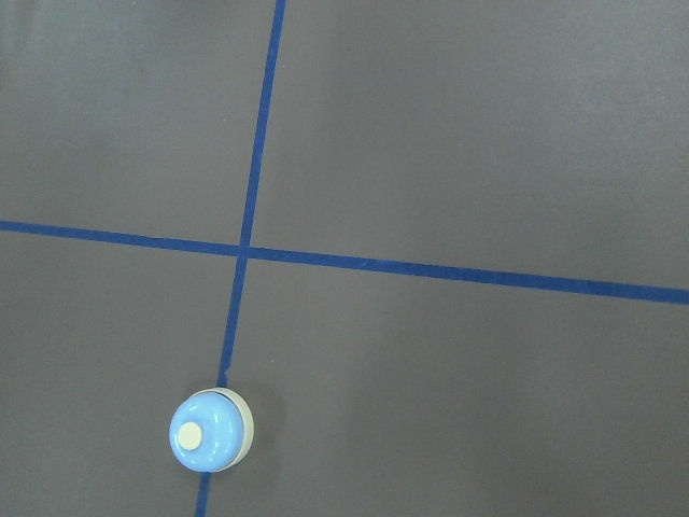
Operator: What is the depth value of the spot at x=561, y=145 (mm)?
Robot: Somewhere near 365 millimeters.
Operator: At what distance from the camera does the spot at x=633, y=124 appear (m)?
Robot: Maybe 0.354 meters.
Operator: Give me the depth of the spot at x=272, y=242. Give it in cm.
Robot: Looks like 42.0 centimeters.
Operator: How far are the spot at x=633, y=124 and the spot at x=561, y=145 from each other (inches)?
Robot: roughly 2.0 inches
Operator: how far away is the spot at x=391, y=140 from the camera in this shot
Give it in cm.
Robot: 40.3 centimeters or so.
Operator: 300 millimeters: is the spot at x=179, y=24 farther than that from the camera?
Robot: Yes
